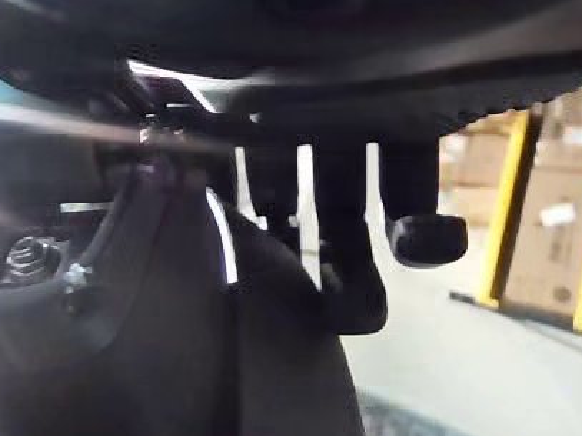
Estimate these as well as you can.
what's the gap in depth from the spot at pixel (85, 248) to the spot at pixel (242, 139)
No need to be exact.
Answer:
21 millimetres.
Please compute the straight-line distance between the spot at pixel (85, 248) and the spot at pixel (275, 408). No need to be exact.
Answer:
40 millimetres.
how far is the spot at pixel (10, 53) from the spot at pixel (200, 196) in real life
No need to be exact.
Answer:
33 millimetres.
